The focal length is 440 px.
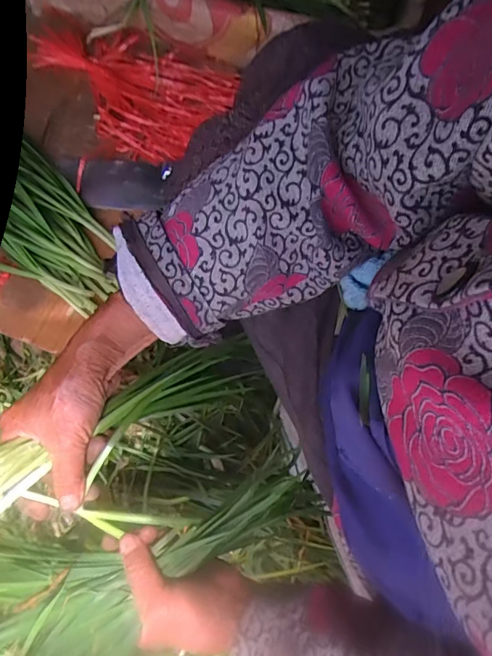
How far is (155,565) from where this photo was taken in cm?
35.3

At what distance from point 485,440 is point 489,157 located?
0.13 m

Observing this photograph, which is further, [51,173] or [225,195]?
[51,173]

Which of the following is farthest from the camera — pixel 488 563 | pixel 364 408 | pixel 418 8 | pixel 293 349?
pixel 418 8

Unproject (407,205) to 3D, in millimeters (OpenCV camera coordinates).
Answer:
(96, -73, 263)

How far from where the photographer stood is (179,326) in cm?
34.8

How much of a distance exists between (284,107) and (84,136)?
467 millimetres

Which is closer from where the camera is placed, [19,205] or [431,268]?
[431,268]

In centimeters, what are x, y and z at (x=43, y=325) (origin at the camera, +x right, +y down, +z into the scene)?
(-26.1, -0.3, 57.1)

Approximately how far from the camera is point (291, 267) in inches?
13.56

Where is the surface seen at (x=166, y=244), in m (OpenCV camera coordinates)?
(-0.059, -0.062, 0.329)

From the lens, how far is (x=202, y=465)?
24.16 inches

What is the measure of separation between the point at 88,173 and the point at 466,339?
58.5 cm

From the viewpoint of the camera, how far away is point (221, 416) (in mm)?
650

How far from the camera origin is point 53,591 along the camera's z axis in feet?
1.17

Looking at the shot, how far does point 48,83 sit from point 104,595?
711mm

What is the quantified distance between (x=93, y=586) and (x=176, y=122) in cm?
59.0

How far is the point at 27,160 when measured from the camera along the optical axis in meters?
0.63

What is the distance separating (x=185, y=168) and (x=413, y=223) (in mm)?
242

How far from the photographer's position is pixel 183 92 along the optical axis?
67.3cm

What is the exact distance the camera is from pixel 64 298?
0.57 meters

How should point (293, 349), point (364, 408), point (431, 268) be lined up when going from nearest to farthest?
point (431, 268)
point (364, 408)
point (293, 349)

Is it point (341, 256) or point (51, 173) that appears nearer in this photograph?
point (341, 256)
